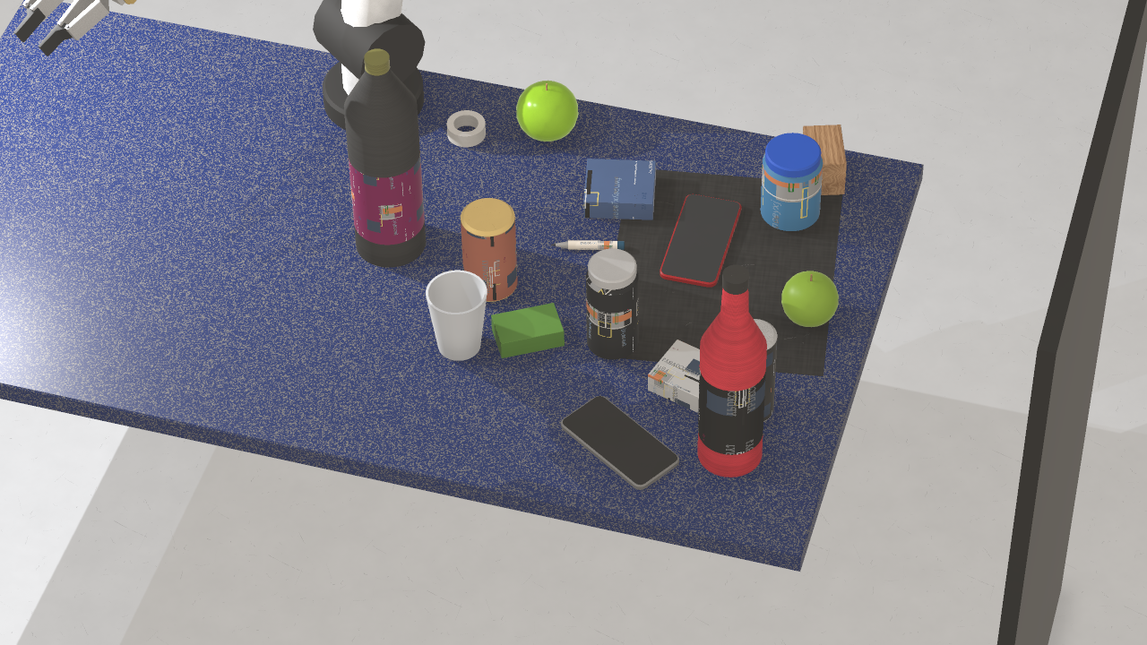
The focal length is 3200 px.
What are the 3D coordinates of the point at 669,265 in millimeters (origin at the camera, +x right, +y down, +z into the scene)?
(119, -71, 3964)

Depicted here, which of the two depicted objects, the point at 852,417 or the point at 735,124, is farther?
the point at 735,124

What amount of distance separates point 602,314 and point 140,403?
56.4cm

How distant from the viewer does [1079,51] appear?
542.8 cm

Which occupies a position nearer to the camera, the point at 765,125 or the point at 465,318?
the point at 465,318

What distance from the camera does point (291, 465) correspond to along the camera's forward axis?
4.81m

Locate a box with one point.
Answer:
(619, 189)

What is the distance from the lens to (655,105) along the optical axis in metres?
5.35

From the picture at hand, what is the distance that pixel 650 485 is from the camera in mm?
3729

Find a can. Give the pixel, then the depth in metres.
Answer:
(490, 245), 3.860 metres

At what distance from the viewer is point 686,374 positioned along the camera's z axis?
150.02 inches

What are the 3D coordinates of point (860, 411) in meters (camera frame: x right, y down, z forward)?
(0.438, 0.136, 4.872)

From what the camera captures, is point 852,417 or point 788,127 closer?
point 852,417

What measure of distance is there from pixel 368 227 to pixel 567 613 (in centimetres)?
89.5

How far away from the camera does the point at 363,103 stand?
3.81m

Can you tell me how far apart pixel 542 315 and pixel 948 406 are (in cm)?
117.4

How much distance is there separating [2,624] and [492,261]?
1.15 metres

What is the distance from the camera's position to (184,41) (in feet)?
14.03

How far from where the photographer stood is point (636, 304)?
3816 mm
